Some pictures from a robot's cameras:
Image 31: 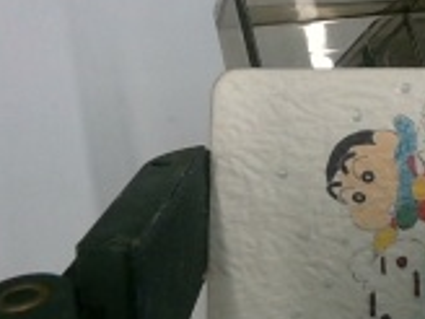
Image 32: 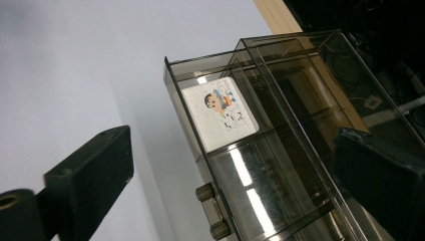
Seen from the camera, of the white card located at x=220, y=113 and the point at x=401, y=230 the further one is the white card located at x=220, y=113.
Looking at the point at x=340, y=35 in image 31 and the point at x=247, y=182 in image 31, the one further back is the point at x=340, y=35 in image 31.
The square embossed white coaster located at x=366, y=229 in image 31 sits 9.1 centimetres from the camera.
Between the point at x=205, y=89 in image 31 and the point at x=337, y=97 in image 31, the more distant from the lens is the point at x=205, y=89 in image 31.
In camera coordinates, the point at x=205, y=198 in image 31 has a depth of 9.6 centimetres.
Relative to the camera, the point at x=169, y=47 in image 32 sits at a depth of 29.2 centimetres.
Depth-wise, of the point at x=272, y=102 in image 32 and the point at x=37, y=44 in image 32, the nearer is the point at x=272, y=102 in image 32.
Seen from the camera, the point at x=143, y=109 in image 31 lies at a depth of 23.2 centimetres.
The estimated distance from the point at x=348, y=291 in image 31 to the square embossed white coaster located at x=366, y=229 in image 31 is 1.1 centimetres.
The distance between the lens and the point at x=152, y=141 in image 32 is 23.3 centimetres.
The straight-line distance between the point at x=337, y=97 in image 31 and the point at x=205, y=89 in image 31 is 14.9 centimetres.
